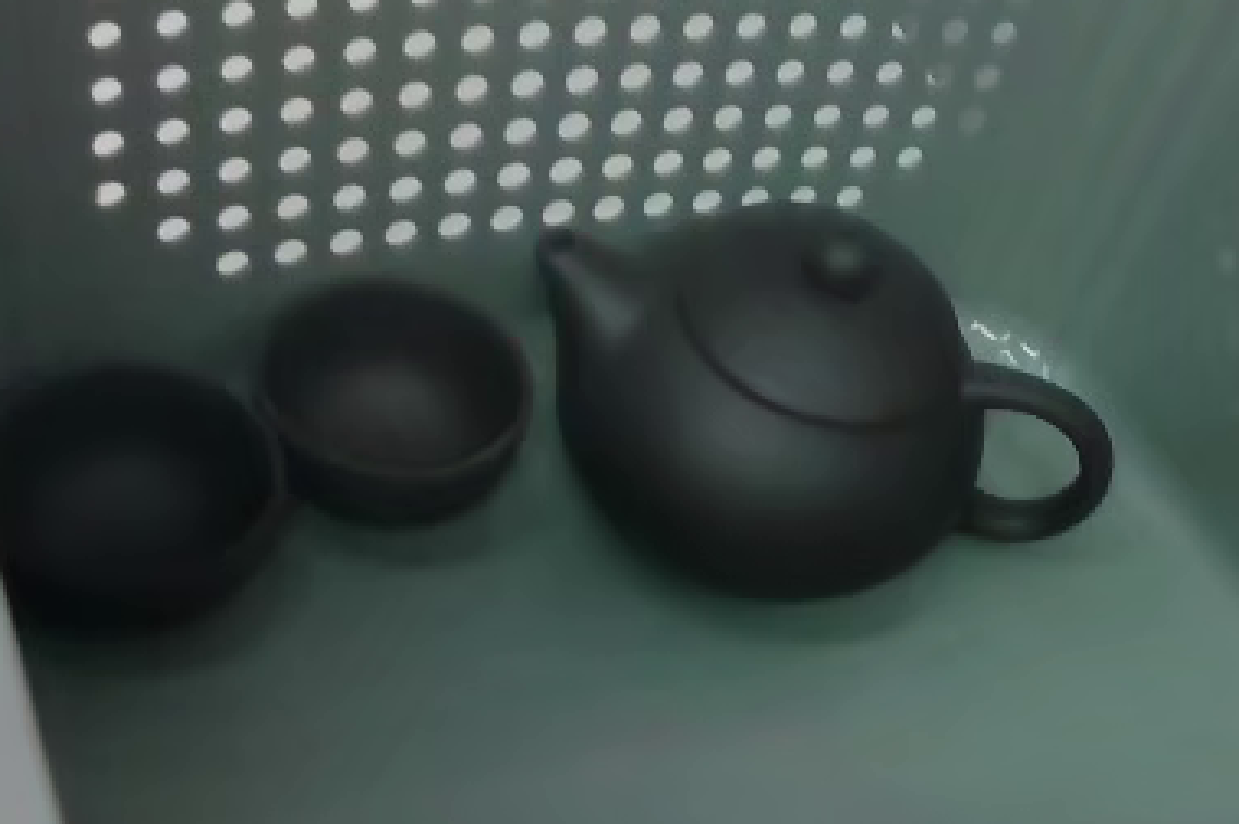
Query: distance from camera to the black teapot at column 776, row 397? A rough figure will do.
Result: About 34 centimeters from the camera.
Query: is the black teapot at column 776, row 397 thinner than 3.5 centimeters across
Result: no
